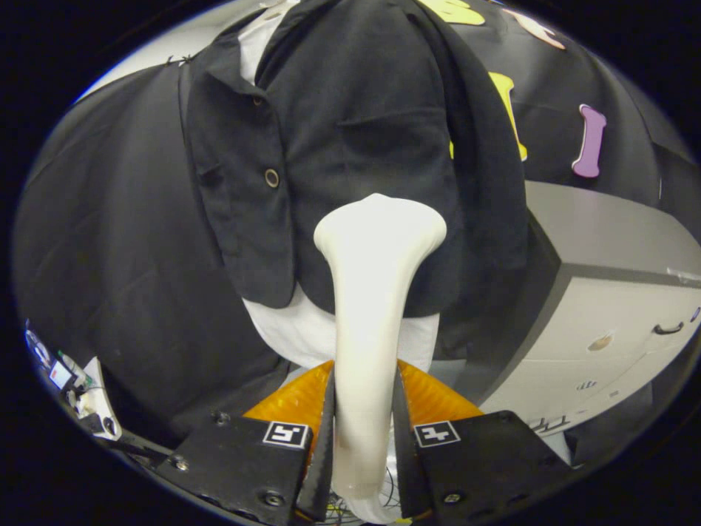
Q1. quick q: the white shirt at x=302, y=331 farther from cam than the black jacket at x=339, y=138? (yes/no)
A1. Yes

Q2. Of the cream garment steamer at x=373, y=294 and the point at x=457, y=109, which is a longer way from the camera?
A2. I'd go with the point at x=457, y=109.

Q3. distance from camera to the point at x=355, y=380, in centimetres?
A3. 10.8cm.

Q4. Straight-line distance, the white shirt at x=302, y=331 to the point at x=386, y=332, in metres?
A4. It comes to 0.256m.

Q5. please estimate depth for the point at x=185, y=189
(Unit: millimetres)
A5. It's roughly 731mm from the lens.

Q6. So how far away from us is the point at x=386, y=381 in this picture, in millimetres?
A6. I'd say 109mm.

